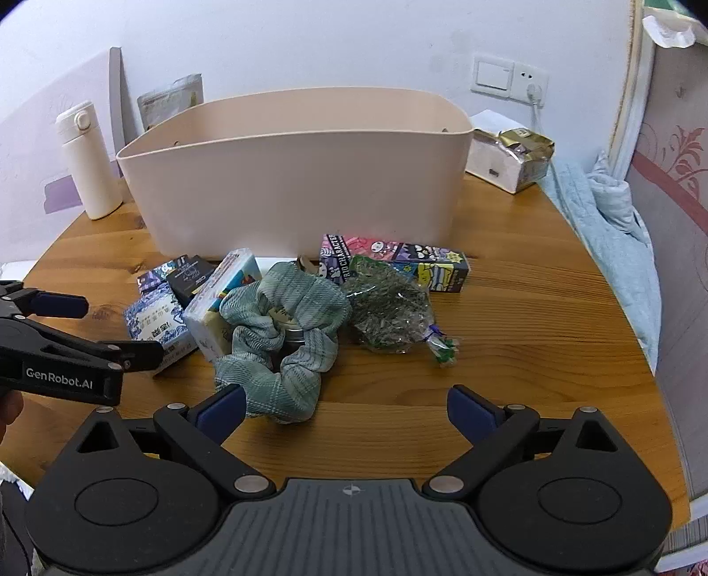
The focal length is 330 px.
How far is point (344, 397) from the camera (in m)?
0.20
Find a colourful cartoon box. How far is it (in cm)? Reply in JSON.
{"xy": [438, 269], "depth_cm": 23.9}
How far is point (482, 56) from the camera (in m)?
0.48
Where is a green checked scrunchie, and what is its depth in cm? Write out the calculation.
Position in the image: (286, 397)
Endpoints: (250, 416), (298, 269)
Size in the image = sqrt((298 - 250)**2 + (416 - 269)**2) = 155 px
Real size ~ 8.4 cm
Distance from the camera = focal length * real size / size in the image = 330 * 8.4 / 155 = 17.9 cm
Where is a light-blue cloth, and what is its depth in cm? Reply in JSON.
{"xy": [620, 248], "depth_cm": 39.6}
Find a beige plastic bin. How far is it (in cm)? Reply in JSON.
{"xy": [266, 173], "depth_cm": 20.4}
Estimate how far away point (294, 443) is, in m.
0.17
